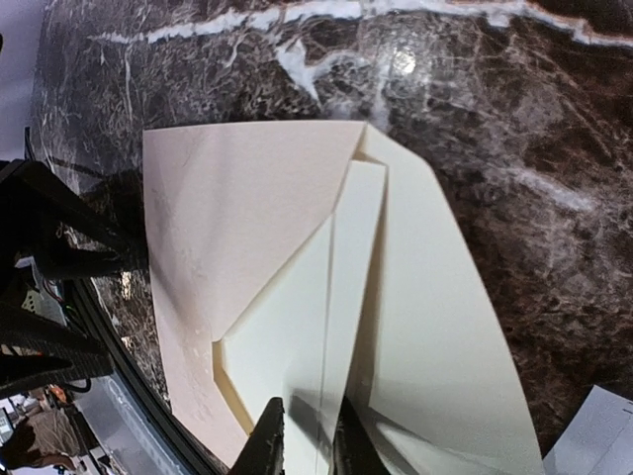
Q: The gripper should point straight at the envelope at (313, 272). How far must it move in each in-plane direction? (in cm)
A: Right 0.1 cm; up 4.1 cm.
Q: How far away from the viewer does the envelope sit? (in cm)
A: ~8.8 cm.
